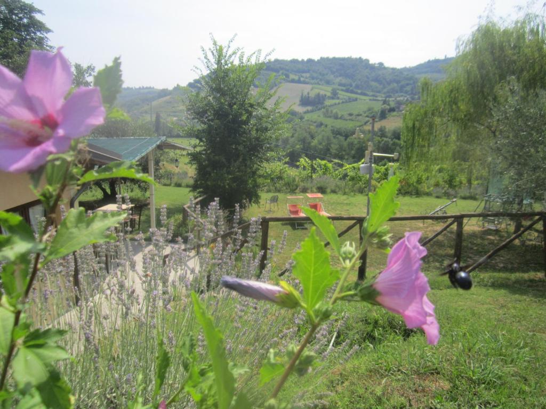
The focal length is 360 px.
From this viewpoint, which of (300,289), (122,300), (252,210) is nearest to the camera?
(122,300)

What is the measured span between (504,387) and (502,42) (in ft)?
39.1

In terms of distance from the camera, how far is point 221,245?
278 cm

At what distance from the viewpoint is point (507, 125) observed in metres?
8.87

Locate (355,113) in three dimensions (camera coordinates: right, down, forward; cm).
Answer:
(1832, -2009, 7938)

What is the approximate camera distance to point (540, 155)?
7.89 metres

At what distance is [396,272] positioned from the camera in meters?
0.58

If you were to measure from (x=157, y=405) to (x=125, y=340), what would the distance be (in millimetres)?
1487

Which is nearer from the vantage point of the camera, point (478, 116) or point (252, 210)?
point (478, 116)

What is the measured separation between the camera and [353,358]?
348cm

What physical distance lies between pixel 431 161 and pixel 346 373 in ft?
38.7

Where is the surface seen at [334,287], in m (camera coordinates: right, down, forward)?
(0.54, 0.73, 3.15)

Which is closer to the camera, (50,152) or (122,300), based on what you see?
(50,152)

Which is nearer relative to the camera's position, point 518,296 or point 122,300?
point 122,300

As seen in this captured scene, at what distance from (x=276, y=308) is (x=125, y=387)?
3.60 feet

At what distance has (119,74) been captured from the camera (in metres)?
0.47

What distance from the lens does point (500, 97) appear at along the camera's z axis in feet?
34.7

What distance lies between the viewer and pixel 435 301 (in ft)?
18.4

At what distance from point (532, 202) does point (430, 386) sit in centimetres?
834

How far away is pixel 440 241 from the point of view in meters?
11.6

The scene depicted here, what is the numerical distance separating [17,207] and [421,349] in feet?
16.2

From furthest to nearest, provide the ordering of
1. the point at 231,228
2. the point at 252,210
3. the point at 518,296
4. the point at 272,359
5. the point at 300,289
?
the point at 252,210, the point at 231,228, the point at 518,296, the point at 300,289, the point at 272,359

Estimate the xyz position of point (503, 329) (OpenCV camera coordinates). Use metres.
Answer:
(2.57, 1.40, 4.01)
